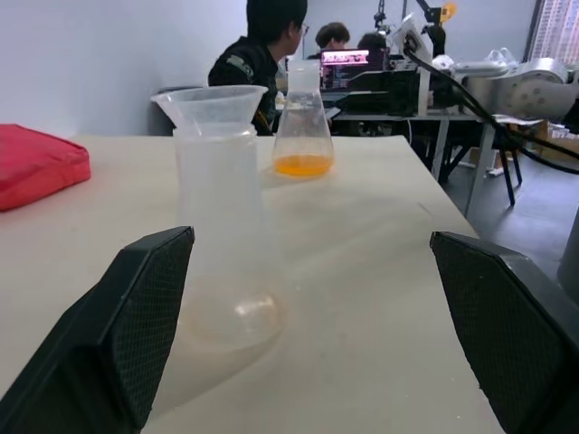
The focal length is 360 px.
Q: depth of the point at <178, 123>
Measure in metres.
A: 0.158 metres
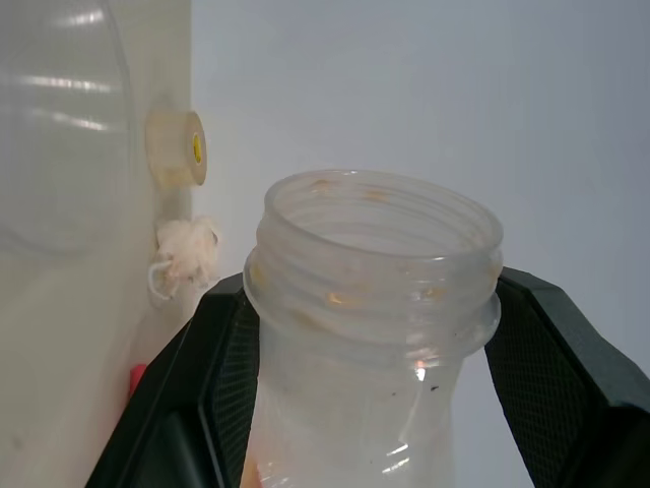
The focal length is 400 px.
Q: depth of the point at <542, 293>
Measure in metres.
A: 0.075 metres
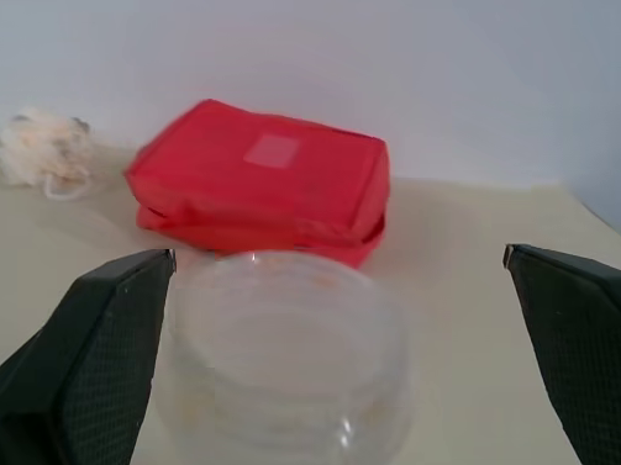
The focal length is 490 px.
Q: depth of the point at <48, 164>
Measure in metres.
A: 0.541 metres
